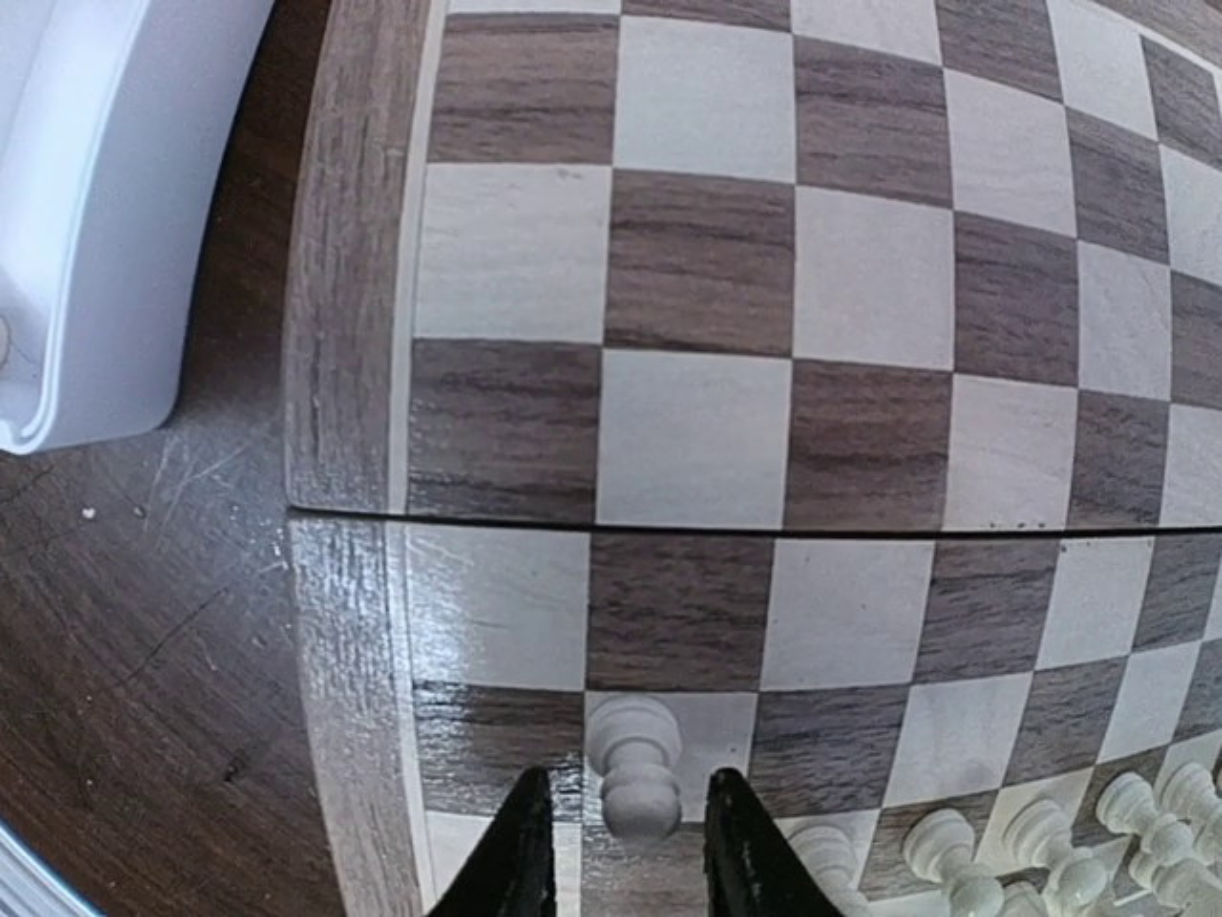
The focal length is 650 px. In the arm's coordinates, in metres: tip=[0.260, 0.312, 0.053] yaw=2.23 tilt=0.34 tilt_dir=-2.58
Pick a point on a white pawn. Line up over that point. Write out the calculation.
White pawn: at (634, 744)
Going straight down, the gripper lands at: (630, 800)
Gap right in the picture ≈ 0.001 m
Gap up in the picture ≈ 0.007 m
Picture right, in the arm's axes = (cos(yaw), sin(yaw)) = (cos(2.23), sin(2.23)) = (-0.612, 0.790)
Picture up, in the arm's axes = (-sin(yaw), cos(yaw)) = (-0.790, -0.612)
Move = gap right × picture right + gap up × picture up = 0.001 × (-0.612, 0.790) + 0.007 × (-0.790, -0.612) = (-0.006, -0.003) m
Goal = tip + move = (0.260, 0.312) + (-0.006, -0.003) = (0.254, 0.309) m
Distance to move = √((-0.006)² + (-0.003)²) = 0.007 m
Lined up already (within 0.02 m)? 0.007 < 0.02, so yes
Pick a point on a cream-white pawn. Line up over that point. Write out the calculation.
Cream-white pawn: at (825, 851)
Going straight down, the gripper lands at: (630, 800)
Gap right in the picture ≈ 0.039 m
Gap up in the picture ≈ -0.024 m
Picture right, in the arm's axes = (cos(yaw), sin(yaw)) = (cos(2.23), sin(2.23)) = (-0.612, 0.790)
Picture up, in the arm's axes = (-sin(yaw), cos(yaw)) = (-0.790, -0.612)
Move = gap right × picture right + gap up × picture up = 0.039 × (-0.612, 0.790) + (-0.024) × (-0.790, -0.612) = (-0.005, 0.045) m
Goal = tip + move = (0.260, 0.312) + (-0.005, 0.045) = (0.255, 0.357) m
Distance to move = √((-0.005)² + 0.045²) = 0.045 m
Lined up already (within 0.02 m)? 0.045 ≥ 0.02, so no
